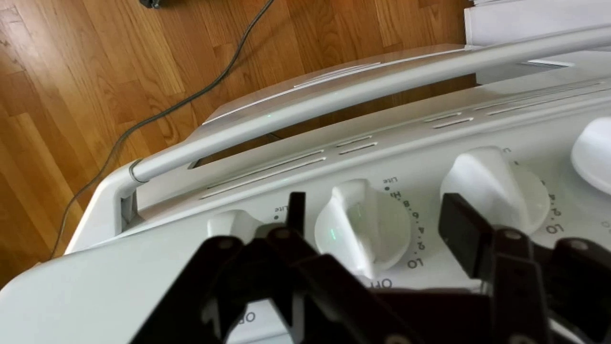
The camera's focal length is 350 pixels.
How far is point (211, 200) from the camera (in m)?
0.28
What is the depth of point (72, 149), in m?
1.08
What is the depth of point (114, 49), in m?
0.99
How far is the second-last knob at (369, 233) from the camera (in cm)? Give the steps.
Actual size ≈ 4.6 cm
Edges: (326, 204), (402, 255)
Size in pixels = √((402 - 326)² + (255 - 204)²) = 92 px
Depth = focal length · actual size / size in pixels = 350 · 4.6 / 92 = 17.5 cm
